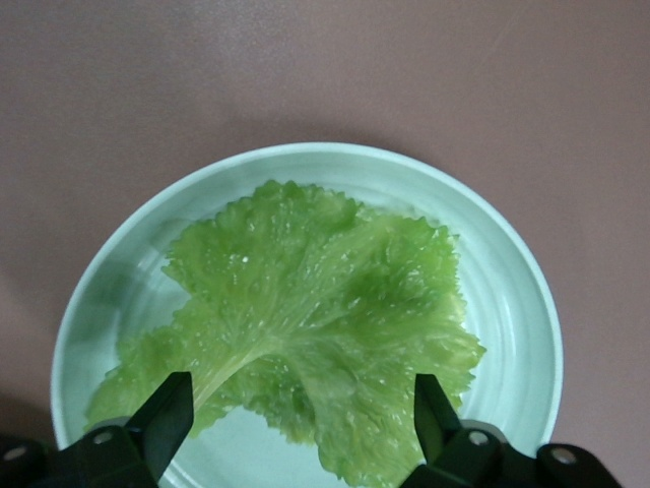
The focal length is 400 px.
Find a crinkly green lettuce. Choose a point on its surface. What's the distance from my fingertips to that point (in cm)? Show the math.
Where the fingertips would meet: pixel (303, 397), depth ≈ 16.4 cm
Crinkly green lettuce: pixel (326, 299), depth ≈ 15.1 cm
Forward = object depth - fingertip depth = 15.1 - 16.4 = -1.3 cm
Right of the fingertips ≈ 1.0 cm
Down from the fingertips ≈ -4.3 cm
Total distance = √(forward² + right² + down²) = √((-1.3)² + 1.0² + (-4.3)²) = 4.6 cm
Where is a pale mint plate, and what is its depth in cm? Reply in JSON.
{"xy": [123, 295], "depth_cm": 15.1}
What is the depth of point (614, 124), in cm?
17.2
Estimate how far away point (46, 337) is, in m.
0.166
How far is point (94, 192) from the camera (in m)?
0.157
